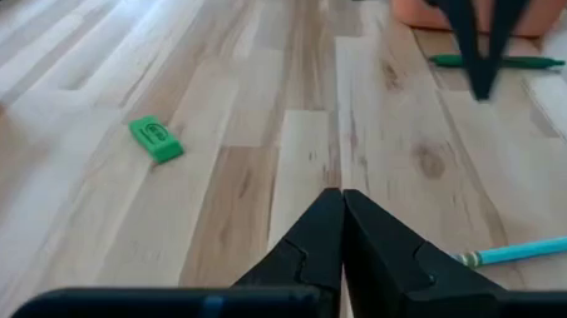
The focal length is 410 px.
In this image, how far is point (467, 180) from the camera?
26.9cm

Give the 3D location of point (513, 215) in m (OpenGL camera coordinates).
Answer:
(0.144, -0.036, -0.245)

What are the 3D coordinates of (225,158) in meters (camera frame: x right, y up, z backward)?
(-0.040, 0.001, -0.288)

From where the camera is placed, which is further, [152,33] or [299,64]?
[152,33]

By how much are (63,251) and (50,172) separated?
2.79 inches

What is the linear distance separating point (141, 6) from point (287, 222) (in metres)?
0.377

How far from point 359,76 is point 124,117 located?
20.5 centimetres

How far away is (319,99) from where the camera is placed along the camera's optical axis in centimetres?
34.2

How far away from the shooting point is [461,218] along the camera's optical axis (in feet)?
0.804

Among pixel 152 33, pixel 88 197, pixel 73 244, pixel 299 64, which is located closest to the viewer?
pixel 73 244

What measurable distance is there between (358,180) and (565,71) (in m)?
0.274

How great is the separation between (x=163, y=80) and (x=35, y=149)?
0.379 ft

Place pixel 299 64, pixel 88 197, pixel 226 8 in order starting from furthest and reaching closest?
pixel 226 8 → pixel 299 64 → pixel 88 197

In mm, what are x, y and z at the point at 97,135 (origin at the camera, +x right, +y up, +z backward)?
(-137, 18, -308)

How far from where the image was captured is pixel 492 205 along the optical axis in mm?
252

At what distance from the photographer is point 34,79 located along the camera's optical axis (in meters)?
0.368

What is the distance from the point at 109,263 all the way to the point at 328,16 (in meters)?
0.365

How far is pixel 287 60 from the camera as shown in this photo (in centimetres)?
39.4

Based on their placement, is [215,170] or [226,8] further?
[226,8]

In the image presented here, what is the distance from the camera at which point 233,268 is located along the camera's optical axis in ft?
0.728

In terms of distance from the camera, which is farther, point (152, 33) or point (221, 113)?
point (152, 33)

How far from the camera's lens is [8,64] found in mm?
387

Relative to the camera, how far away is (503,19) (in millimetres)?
218
